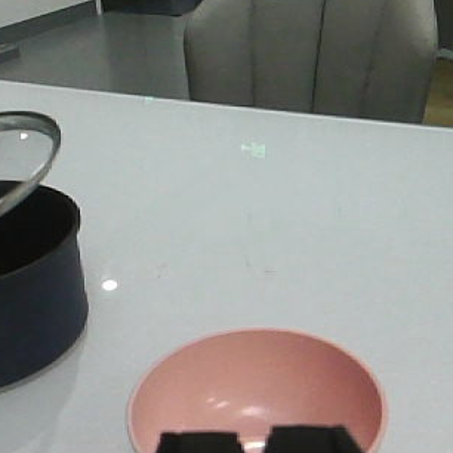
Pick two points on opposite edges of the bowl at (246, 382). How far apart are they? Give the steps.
Physical size ≈ 13.2 cm
Edges: (129, 403), (385, 403)
Apparent size = 385 - 129 = 256 px
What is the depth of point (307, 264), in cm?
61.8
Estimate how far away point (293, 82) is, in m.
1.45
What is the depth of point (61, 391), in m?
0.48
